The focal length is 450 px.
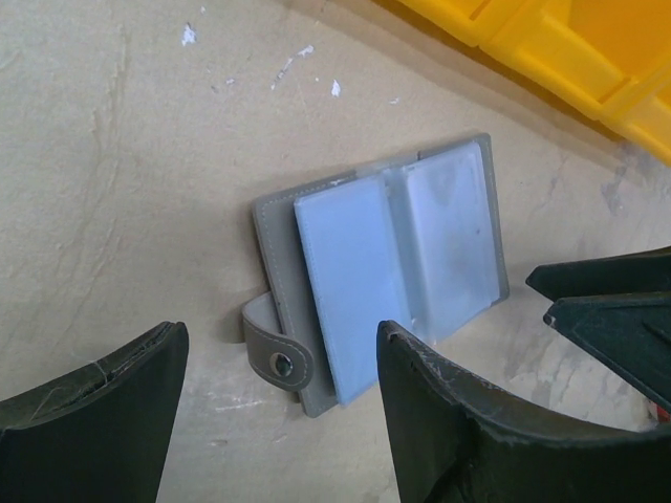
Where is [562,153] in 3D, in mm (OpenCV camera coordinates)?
(157, -68, 324)

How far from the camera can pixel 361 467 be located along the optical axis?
23.7 centimetres

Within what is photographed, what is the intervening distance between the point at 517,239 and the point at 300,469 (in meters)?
0.20

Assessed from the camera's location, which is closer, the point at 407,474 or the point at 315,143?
the point at 407,474

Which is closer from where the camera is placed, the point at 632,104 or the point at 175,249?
the point at 175,249

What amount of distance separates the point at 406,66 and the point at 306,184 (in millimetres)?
89

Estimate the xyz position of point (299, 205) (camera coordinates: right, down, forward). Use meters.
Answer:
(-0.015, -0.018, 0.183)

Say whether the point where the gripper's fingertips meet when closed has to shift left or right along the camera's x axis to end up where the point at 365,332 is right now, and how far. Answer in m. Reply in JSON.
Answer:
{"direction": "right", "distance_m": 0.032}

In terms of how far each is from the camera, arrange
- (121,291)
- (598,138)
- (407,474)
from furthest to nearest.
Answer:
(598,138) > (121,291) > (407,474)

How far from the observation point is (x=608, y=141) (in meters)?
0.36

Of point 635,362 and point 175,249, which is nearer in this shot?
point 175,249

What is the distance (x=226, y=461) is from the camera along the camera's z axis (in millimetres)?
193

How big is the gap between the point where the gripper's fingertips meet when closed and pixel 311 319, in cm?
5.2

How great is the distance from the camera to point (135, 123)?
162mm

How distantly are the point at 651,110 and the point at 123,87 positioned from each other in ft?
1.03

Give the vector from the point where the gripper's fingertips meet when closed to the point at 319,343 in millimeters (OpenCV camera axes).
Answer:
(11, 15, 55)

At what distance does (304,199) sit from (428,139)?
98 mm

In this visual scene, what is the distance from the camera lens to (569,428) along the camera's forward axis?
6.8 centimetres

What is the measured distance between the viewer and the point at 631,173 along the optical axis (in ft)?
1.26

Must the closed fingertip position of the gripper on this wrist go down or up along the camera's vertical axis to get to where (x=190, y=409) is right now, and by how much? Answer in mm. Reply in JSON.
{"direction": "down", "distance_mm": 39}

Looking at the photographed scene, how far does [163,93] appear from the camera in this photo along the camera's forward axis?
0.549 ft

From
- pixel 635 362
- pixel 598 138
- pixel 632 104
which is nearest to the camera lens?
pixel 635 362

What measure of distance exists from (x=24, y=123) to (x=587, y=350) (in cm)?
23.7

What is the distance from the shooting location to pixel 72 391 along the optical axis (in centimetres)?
8.1

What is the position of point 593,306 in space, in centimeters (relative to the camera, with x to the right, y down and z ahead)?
(10.9, 2.3, 19.8)

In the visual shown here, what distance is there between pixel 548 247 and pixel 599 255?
0.07 meters

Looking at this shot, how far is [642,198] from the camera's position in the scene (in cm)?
39.7
